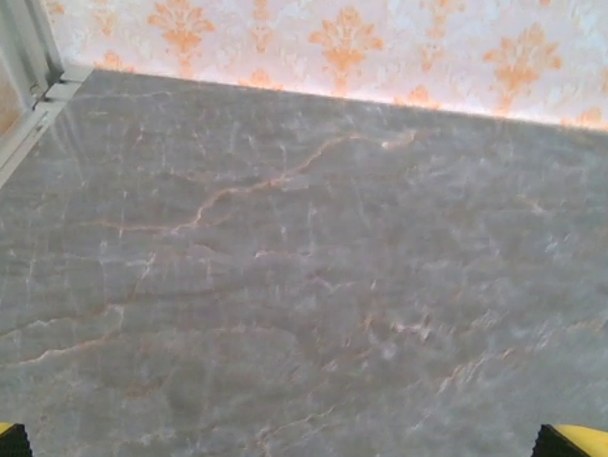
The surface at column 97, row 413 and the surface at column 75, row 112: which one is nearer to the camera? surface at column 97, row 413
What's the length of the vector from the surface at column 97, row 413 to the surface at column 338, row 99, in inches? 12.2
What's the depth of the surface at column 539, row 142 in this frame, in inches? 16.3
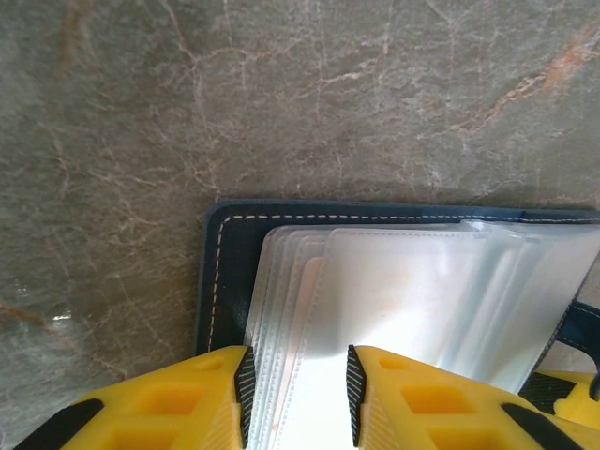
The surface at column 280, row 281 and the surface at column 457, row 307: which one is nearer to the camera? surface at column 280, row 281
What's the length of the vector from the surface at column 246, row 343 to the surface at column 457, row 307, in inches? 2.6
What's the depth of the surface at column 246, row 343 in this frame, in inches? 3.6
